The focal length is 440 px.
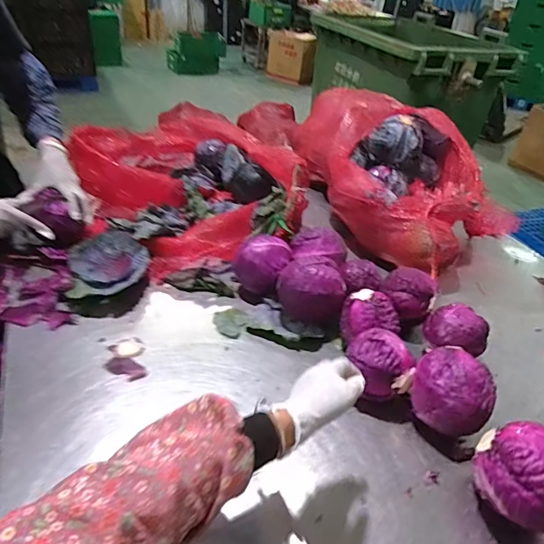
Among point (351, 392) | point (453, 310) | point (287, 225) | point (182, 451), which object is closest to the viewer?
point (182, 451)

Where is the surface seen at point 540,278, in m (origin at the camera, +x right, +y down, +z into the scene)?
(0.668, 0.017, 1.090)

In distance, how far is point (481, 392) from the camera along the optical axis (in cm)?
65.6

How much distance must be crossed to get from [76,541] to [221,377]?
49.6cm

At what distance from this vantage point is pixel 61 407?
675 millimetres

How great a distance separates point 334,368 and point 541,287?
2.644 ft

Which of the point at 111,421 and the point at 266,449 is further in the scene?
the point at 111,421

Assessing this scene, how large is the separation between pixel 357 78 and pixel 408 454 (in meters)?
2.27

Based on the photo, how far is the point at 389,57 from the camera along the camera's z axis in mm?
2192

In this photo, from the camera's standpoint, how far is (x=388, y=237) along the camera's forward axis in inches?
40.35

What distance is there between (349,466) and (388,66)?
214.0 cm

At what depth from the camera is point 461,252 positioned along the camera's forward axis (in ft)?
3.83

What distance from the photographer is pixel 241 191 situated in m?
1.21

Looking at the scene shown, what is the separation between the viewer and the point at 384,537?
56.8 cm

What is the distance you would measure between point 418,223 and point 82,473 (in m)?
0.86

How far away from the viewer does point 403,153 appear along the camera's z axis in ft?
3.99

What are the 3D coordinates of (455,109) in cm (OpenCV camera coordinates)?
(94.8, -84.0, 227.2)

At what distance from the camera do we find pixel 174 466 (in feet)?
1.14

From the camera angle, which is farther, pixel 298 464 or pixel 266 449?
pixel 298 464

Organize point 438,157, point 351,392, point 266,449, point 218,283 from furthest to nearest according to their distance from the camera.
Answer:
point 438,157, point 218,283, point 351,392, point 266,449

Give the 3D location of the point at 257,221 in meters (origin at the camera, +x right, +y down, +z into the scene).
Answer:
(-0.034, -0.120, 1.040)

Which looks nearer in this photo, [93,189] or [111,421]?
[111,421]

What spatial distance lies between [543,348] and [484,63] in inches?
71.22
